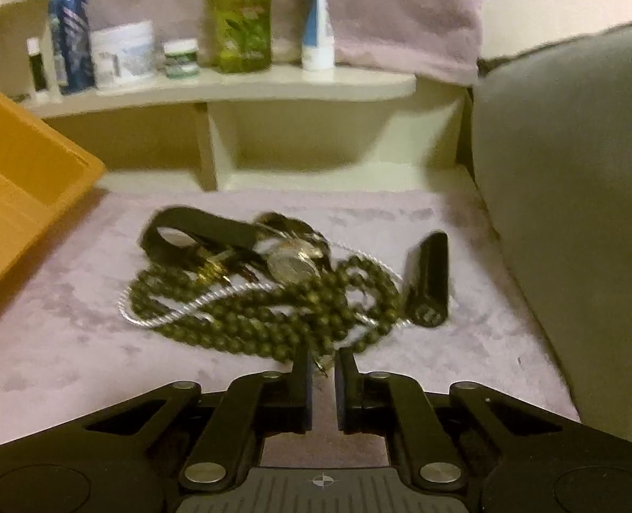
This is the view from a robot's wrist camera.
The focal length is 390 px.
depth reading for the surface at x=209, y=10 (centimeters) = 30.5
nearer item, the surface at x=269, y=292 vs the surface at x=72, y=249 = surface at x=269, y=292
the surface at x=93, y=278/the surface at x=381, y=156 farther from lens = surface at x=381, y=156
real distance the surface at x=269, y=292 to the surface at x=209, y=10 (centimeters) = 27.0
